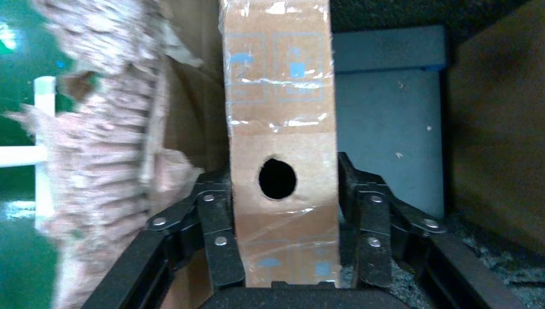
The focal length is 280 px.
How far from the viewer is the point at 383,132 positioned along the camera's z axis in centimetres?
32.0

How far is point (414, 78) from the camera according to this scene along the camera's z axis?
308mm

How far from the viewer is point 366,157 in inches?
12.75

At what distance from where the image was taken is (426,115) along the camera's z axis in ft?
1.024

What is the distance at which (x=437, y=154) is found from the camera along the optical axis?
316 mm

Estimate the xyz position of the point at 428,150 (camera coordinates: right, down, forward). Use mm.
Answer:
(177, -8, 316)

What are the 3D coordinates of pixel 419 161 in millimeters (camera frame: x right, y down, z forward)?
(167, 5, 319)

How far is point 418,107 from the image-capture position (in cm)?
31.2

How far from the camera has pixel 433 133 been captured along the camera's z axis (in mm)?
313

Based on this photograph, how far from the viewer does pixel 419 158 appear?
12.52 inches

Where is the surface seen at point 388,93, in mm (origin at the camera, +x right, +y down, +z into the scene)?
(130, -72, 314)

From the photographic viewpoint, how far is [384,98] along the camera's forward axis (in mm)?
315
